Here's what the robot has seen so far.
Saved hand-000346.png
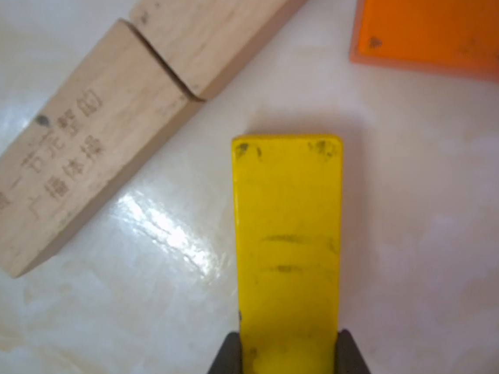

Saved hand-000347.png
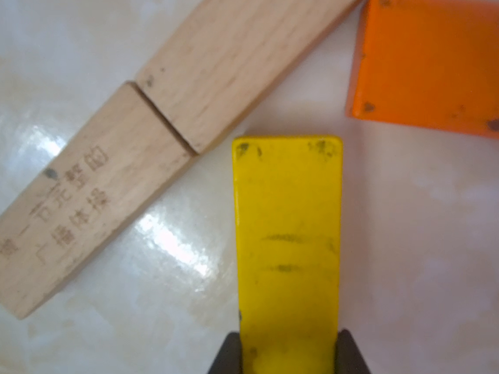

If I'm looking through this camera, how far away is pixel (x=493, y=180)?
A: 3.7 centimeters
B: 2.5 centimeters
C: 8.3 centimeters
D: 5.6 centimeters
C

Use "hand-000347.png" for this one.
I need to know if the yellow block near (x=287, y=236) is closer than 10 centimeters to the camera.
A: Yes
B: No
A

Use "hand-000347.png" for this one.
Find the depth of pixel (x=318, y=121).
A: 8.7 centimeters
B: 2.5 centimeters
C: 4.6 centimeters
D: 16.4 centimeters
A

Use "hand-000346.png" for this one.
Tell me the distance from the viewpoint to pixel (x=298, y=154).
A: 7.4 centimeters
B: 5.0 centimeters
A

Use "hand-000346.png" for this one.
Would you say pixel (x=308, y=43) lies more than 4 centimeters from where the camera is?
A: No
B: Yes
B

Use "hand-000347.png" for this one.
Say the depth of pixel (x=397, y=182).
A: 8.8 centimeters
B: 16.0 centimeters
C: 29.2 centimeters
A

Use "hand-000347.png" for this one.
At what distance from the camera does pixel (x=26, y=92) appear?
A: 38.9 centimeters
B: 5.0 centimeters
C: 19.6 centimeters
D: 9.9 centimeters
D

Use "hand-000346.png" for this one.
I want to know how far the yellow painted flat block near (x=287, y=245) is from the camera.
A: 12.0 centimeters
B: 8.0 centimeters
B

